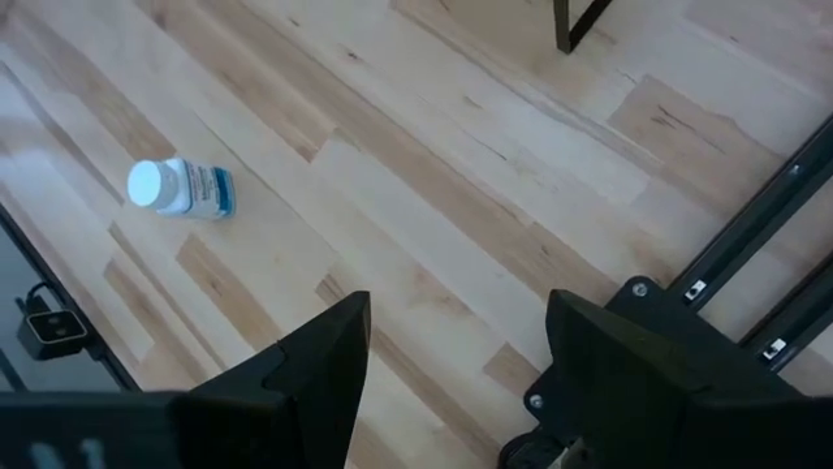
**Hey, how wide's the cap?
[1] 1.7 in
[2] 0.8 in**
1

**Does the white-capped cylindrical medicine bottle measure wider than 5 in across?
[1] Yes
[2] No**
2

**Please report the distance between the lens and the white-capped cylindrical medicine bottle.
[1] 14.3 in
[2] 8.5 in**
1

